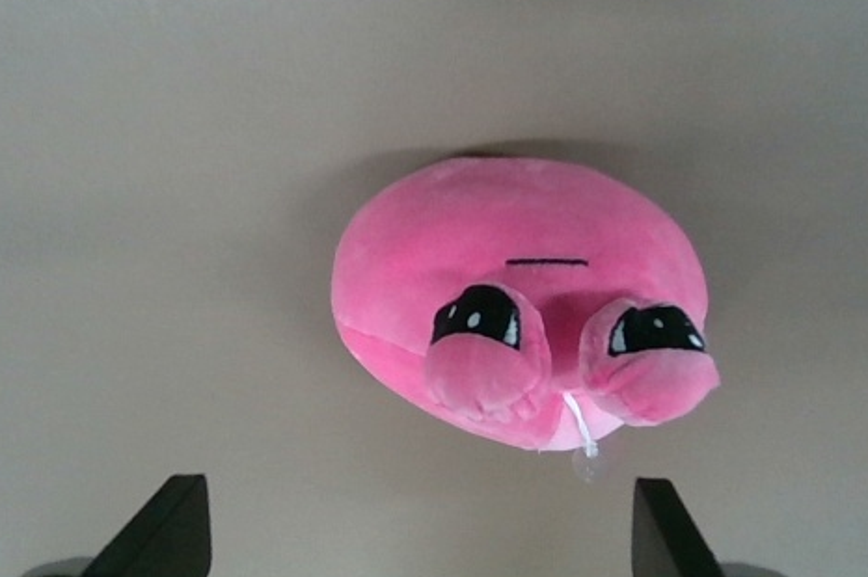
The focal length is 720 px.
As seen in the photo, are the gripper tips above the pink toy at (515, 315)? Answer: no
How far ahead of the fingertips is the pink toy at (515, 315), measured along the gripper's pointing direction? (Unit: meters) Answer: 0.111
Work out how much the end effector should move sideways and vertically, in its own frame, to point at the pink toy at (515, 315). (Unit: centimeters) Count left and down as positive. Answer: -2.9, -2.7
